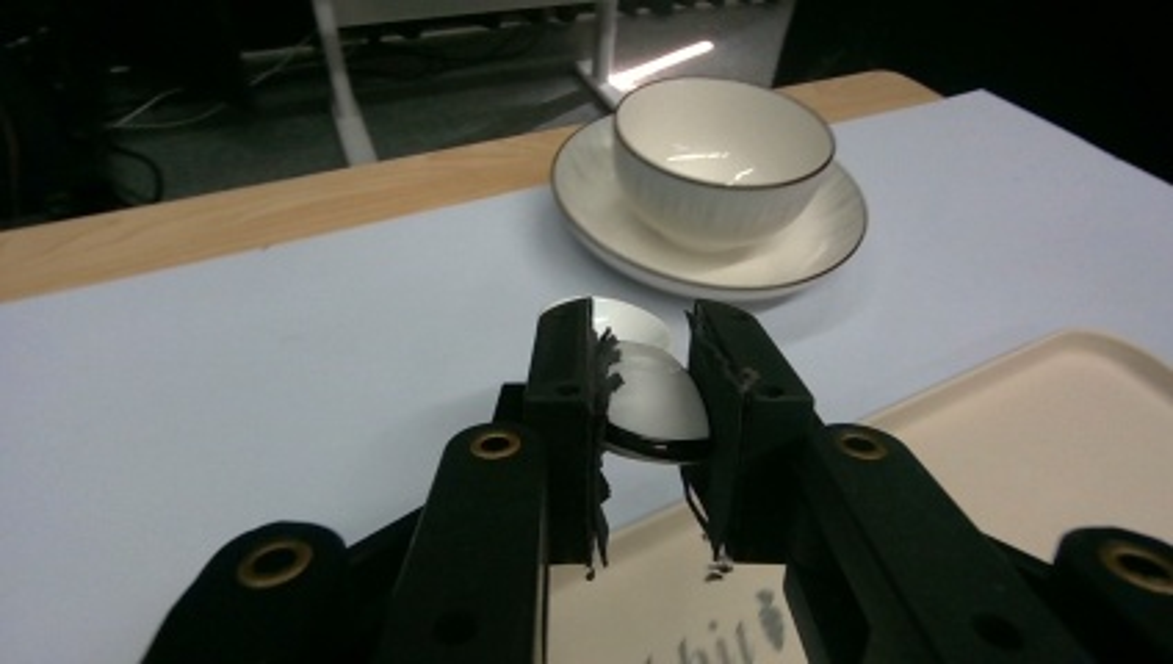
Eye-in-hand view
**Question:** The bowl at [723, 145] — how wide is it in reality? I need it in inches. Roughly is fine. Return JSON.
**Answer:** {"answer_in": 4}

